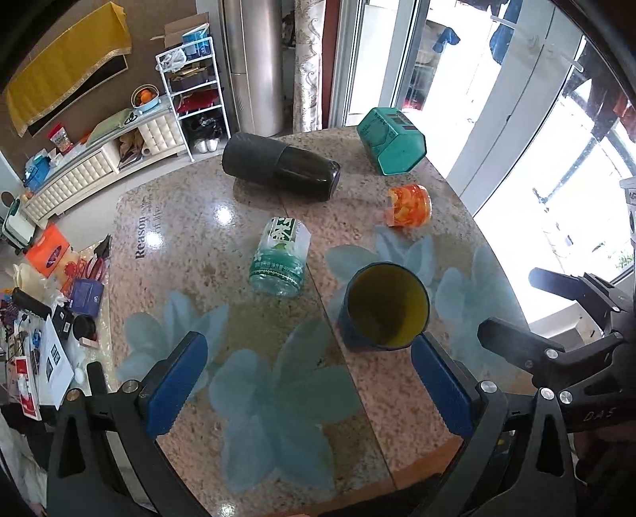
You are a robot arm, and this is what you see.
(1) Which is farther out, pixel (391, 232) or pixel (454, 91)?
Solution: Pixel (454, 91).
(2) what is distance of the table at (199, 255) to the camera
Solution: 33.5cm.
